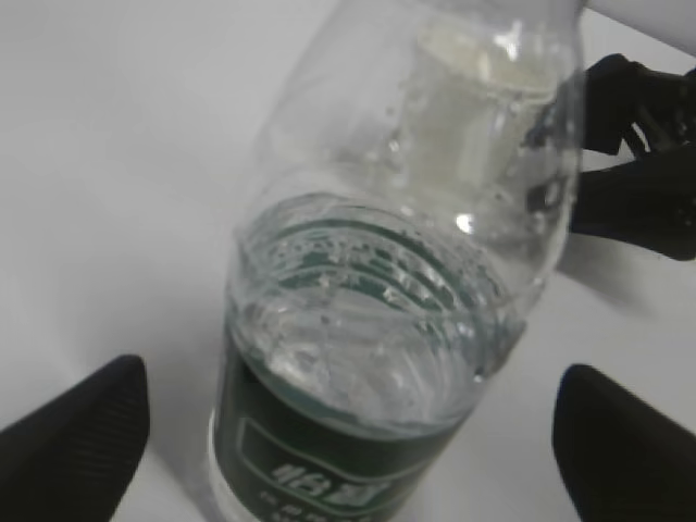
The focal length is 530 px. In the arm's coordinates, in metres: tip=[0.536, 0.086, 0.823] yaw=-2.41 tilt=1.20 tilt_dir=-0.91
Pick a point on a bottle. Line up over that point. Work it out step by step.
Bottle: pixel (436, 216)
Going straight down, the gripper lands at: (320, 494)
Offset right in the image ≈ 0.052 m
Offset up in the image ≈ 0.140 m
Image right, in the arm's axes = (cos(yaw), sin(yaw)) = (cos(-2.41), sin(-2.41)) = (-0.744, -0.668)
Image up, in the arm's axes = (-sin(yaw), cos(yaw)) = (0.668, -0.744)
Move = offset right × image right + offset up × image up = 0.052 × (-0.744, -0.668) + 0.140 × (0.668, -0.744) = (0.055, -0.139) m
New position = tip + move = (0.536, 0.086) + (0.055, -0.139) = (0.591, -0.053) m
Distance to move = √(0.055² + (-0.139)²) = 0.149 m
Lined up before the move (within 0.02 m)? 0.149 ≥ 0.02, so no
